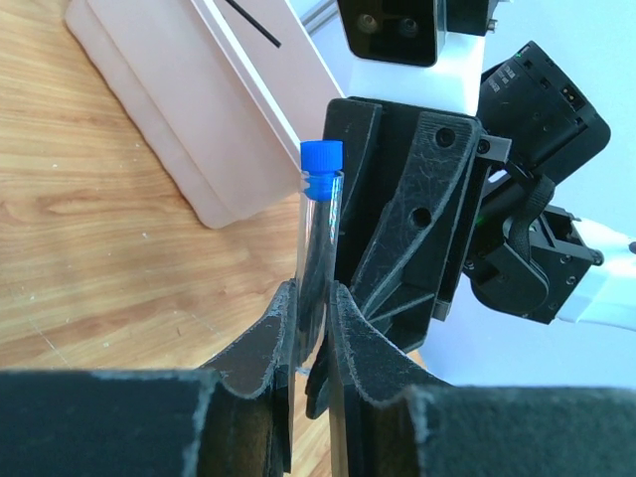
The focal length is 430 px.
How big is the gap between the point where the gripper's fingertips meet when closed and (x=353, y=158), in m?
0.061

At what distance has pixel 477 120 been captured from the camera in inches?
6.60

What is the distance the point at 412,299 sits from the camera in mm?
183

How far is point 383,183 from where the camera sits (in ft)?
0.612

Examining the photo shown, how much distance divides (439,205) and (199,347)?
270mm

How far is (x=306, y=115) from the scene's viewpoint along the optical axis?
533 millimetres

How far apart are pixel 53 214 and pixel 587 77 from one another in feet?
2.385

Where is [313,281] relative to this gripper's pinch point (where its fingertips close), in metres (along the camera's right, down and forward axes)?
(0.000, -0.005, -0.010)

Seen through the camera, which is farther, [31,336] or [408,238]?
[31,336]

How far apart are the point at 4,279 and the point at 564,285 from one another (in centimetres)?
35.0

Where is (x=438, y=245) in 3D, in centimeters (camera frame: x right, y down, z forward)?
(5.1, 0.3, 18.0)

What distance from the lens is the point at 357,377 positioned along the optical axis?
0.074m

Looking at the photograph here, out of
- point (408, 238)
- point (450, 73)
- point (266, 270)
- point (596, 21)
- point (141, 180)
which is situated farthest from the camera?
point (596, 21)

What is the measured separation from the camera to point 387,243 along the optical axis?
162 millimetres

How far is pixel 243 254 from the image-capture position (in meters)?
0.469

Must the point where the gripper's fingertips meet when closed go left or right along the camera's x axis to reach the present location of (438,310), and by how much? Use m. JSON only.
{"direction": "right", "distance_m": 0.058}

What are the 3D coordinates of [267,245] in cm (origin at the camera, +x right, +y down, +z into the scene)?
(-6.0, 0.9, 51.7)

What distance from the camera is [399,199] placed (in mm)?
166

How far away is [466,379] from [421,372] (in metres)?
0.781

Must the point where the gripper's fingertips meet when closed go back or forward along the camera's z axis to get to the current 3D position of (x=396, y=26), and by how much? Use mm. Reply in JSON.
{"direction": "forward", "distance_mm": 26}

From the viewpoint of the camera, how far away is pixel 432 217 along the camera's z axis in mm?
161

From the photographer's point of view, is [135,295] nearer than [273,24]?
Yes

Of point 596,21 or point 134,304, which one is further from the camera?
point 596,21

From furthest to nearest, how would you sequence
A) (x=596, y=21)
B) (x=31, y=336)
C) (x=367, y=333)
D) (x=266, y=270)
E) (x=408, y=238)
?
(x=596, y=21) → (x=266, y=270) → (x=31, y=336) → (x=408, y=238) → (x=367, y=333)

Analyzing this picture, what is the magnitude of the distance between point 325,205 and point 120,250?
26.4cm

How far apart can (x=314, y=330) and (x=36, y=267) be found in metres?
0.228

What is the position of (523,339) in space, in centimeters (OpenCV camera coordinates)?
(35.1, 17.3, 72.8)
